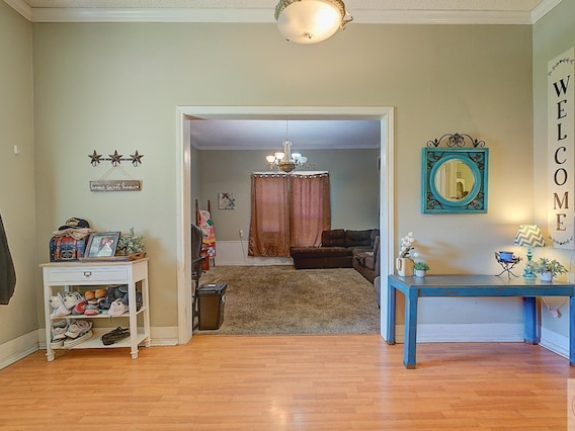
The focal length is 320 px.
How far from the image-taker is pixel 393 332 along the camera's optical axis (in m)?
2.90

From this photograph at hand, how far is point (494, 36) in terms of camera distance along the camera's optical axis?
289 centimetres

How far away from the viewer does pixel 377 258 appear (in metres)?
5.19

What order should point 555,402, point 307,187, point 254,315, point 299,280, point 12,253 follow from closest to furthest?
1. point 555,402
2. point 12,253
3. point 254,315
4. point 299,280
5. point 307,187

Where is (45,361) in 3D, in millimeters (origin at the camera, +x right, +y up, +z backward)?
(-1963, -1188, -2728)

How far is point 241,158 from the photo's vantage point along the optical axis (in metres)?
7.85

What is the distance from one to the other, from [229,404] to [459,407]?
142 cm

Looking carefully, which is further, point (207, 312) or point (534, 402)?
point (207, 312)

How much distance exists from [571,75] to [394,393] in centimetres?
279

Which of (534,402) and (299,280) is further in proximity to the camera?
(299,280)

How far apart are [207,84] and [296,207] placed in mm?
4946

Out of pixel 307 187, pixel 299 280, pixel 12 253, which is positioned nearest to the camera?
pixel 12 253

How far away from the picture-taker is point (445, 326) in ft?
9.66

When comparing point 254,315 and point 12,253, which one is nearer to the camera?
point 12,253

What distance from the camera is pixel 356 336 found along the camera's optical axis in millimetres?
3073

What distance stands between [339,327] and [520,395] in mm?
1603

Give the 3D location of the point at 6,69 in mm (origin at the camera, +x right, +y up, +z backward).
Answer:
(-2274, 1187, -2740)

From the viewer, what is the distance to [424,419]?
184 centimetres

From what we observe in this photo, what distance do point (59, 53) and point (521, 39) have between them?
4.17 m

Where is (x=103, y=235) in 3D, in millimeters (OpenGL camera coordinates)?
(-1573, -169, -2863)

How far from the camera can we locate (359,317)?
3.65 meters

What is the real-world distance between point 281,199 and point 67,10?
530 centimetres

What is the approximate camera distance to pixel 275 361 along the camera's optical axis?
2606mm
